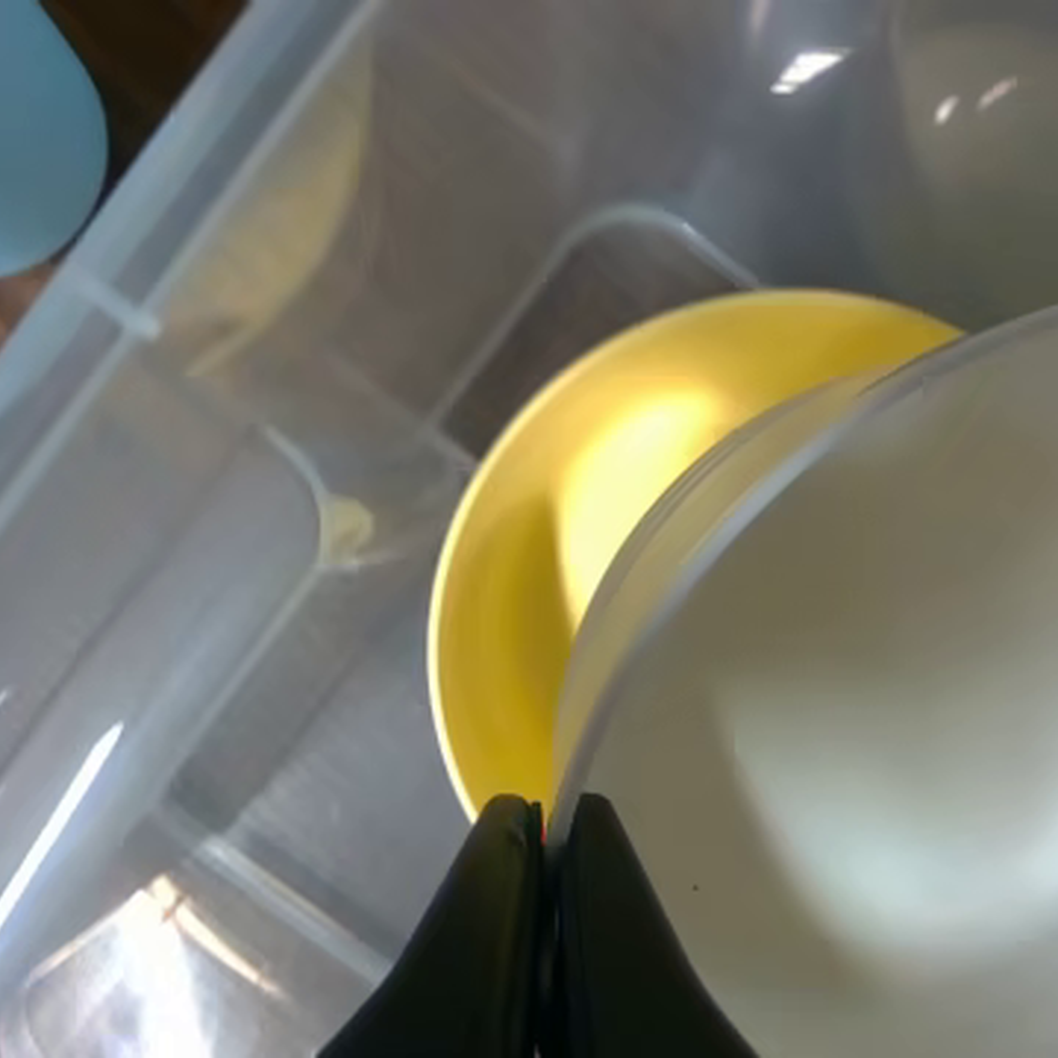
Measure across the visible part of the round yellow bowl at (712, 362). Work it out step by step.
True size: about 10.0 cm
Edges: (436, 722), (810, 292)
Size in the image = sqrt((810 - 436)^2 + (722 - 292)^2) = 570 px
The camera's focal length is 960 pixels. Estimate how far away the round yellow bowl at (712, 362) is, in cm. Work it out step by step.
Distance = focal length * true size / size in the image = 960 * 10.0 / 570 = 16.8 cm
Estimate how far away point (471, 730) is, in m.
0.176
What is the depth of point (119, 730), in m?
0.217
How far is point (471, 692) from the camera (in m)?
0.177
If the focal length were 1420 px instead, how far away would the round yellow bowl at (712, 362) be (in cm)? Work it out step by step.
Distance = focal length * true size / size in the image = 1420 * 10.0 / 570 = 24.9 cm
